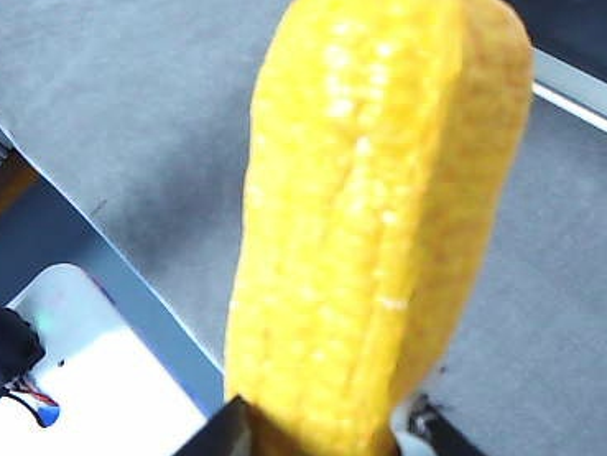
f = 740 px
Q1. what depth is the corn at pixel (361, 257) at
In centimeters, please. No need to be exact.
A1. about 10 centimeters

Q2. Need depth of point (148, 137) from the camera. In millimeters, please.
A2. about 625 millimeters

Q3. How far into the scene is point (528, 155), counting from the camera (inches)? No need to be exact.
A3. about 19 inches

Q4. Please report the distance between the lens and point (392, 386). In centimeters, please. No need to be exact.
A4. about 11 centimeters

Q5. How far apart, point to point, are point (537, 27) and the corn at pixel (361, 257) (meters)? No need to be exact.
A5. about 0.37 meters

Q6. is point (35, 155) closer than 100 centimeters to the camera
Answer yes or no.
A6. yes

